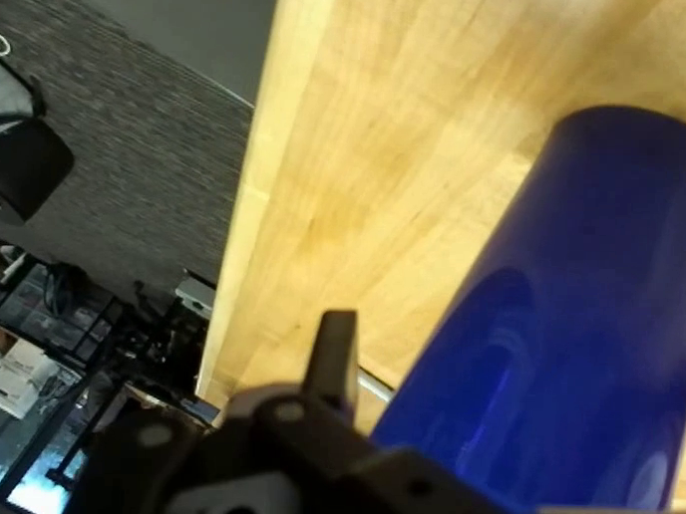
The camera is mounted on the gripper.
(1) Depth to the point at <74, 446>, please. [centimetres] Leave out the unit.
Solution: 498.8
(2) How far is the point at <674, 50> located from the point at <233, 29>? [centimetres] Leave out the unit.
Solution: 213.7
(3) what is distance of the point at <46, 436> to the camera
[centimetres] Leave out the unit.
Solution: 506.6
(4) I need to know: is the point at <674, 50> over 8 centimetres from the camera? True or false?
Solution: true
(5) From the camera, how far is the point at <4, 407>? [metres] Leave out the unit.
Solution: 5.202
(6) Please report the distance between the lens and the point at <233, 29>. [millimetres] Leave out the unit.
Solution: 2191
